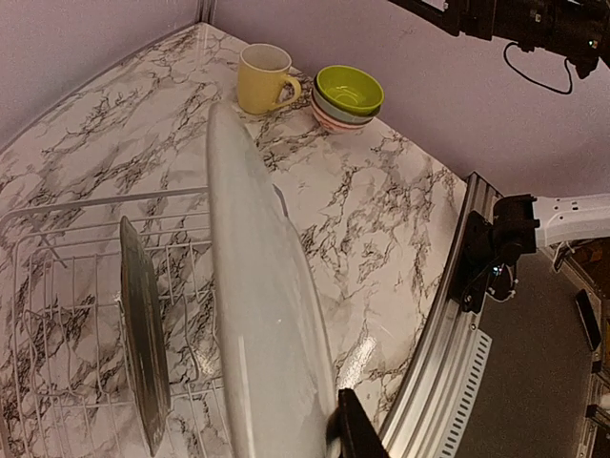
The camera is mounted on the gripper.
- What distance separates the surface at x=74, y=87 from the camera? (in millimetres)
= 436
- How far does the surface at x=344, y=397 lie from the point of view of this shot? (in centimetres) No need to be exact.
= 8
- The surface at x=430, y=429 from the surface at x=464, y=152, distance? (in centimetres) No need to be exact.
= 52
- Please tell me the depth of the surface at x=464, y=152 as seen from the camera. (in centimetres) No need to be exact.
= 61
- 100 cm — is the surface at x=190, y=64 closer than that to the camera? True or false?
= True
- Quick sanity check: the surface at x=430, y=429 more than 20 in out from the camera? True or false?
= False
